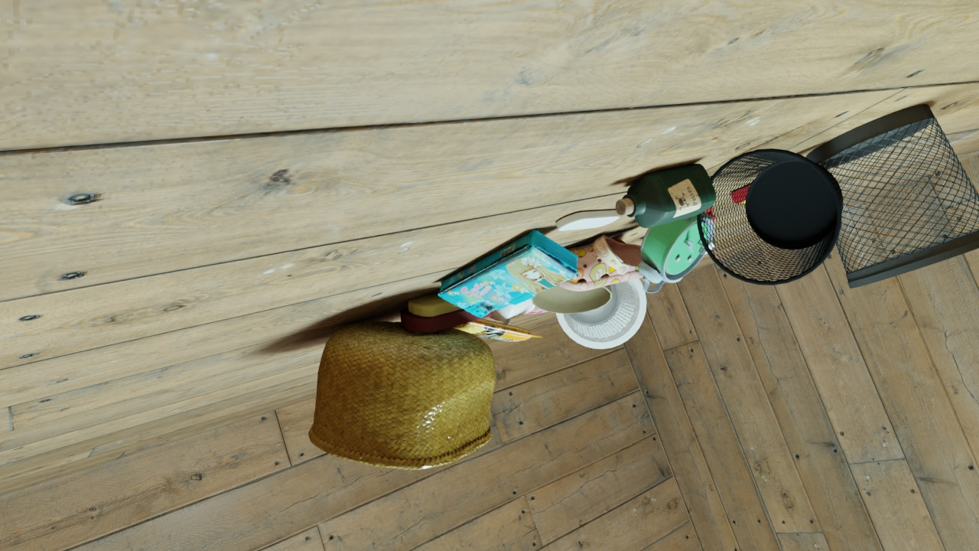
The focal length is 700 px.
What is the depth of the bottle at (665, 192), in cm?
88.3
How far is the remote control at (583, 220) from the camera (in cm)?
100.4
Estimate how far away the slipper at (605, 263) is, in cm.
123.9
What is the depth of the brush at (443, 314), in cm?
121.3
